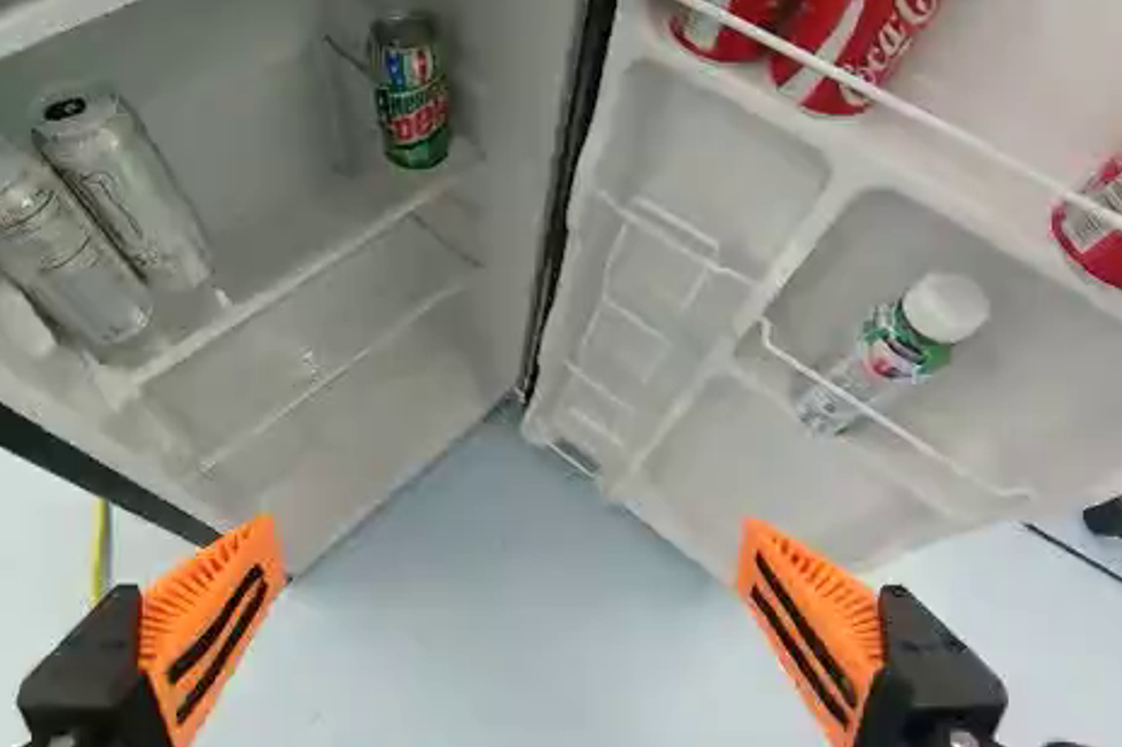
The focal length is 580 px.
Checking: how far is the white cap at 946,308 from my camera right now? It's about 326 millimetres away.
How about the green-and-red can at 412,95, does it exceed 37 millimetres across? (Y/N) Y
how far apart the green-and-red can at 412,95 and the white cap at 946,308 418 millimetres
